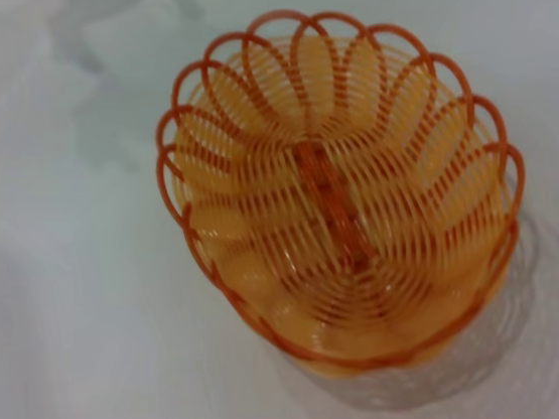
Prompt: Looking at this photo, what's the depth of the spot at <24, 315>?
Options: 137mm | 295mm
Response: 295mm

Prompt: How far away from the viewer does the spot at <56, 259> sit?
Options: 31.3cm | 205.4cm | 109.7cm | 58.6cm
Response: 31.3cm

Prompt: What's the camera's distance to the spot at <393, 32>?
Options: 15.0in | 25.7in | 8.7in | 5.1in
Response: 15.0in

